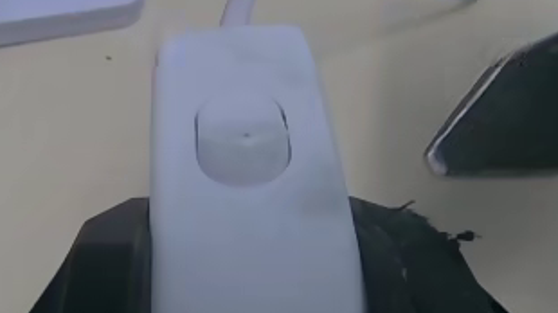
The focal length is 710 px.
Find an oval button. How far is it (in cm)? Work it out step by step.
Position in the image: (243, 141)
Edges: (197, 142), (288, 142)
Apparent size = 288 - 197 = 91 px
Physical size ≈ 1.1 cm
Depth = focal length × physical size / apparent size = 710 × 1.1 / 91 = 8.6 cm
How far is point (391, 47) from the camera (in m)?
0.268
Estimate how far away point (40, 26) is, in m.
0.274
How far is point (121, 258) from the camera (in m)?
0.076
